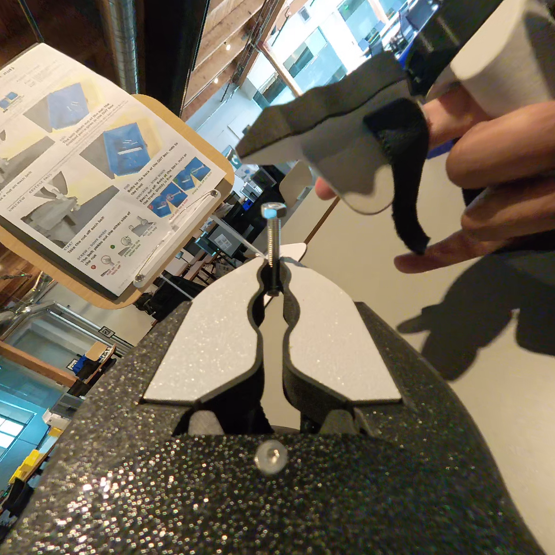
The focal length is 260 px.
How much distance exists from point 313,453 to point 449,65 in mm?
158

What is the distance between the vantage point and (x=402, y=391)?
0.218ft

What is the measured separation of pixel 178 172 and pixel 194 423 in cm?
47.6

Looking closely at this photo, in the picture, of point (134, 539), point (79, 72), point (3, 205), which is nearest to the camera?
point (134, 539)

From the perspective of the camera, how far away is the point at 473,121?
12.1cm

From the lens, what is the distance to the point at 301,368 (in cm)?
7.1

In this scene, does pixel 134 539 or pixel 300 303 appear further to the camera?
pixel 300 303

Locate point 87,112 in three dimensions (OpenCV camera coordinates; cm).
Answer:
(-31.7, -27.5, 43.4)

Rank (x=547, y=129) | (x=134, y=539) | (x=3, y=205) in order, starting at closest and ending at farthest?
(x=134, y=539)
(x=547, y=129)
(x=3, y=205)

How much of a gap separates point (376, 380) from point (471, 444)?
0.073 feet

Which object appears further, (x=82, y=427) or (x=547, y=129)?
(x=547, y=129)

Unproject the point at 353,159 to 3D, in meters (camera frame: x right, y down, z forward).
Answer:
(0.036, -0.055, 0.122)

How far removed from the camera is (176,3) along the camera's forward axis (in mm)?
2608

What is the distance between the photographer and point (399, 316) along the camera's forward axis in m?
0.20

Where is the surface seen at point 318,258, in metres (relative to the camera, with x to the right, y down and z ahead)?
(0.059, -0.025, 0.370)

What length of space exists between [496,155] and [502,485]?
0.352 ft

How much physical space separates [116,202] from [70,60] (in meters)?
0.29

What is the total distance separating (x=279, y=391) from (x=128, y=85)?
12.562 feet

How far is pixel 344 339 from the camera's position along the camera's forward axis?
0.268 feet

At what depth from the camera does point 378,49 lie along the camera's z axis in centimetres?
477.4

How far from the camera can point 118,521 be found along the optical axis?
4.0 centimetres

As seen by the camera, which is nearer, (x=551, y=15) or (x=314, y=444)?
(x=314, y=444)

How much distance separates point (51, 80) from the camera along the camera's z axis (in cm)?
45.0
